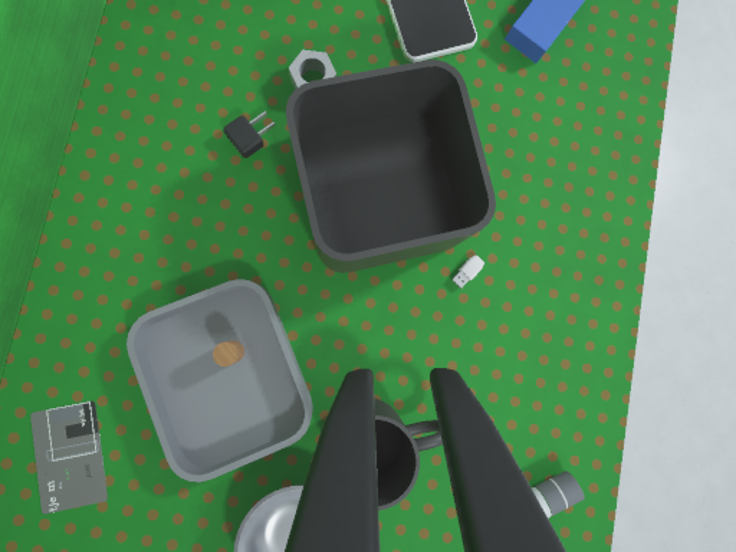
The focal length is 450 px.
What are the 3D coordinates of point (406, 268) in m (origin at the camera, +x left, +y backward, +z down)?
(-0.036, -0.424, -0.008)

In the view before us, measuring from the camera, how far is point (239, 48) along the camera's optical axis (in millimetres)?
433

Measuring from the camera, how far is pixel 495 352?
423 mm

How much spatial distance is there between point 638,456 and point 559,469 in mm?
803

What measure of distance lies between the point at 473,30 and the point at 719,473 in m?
1.18

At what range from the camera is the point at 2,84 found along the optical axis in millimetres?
590

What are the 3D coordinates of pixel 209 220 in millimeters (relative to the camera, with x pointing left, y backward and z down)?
(148, -415, -51)

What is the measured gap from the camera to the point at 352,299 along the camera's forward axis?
41.7cm

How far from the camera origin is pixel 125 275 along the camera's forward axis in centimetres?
40.4

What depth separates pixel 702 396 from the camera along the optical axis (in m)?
1.06

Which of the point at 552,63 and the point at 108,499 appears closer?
the point at 108,499

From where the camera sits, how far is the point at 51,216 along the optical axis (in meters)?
0.41

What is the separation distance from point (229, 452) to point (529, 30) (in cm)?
48.5

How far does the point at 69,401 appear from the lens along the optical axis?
1.281 ft

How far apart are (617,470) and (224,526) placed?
1.191ft

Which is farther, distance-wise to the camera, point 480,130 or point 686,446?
point 686,446

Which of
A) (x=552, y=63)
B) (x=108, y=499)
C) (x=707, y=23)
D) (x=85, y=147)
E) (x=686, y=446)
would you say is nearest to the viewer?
(x=108, y=499)

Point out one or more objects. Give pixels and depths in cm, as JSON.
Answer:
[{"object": "cylinder", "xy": [227, 352], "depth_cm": 37.3}, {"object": "bin", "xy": [390, 164], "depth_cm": 43.0}, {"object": "battery", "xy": [558, 493], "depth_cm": 39.0}, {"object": "mug", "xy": [398, 453], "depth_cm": 39.7}, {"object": "bowl", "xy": [269, 522], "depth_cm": 38.8}, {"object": "tray", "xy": [214, 398], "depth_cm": 39.7}]
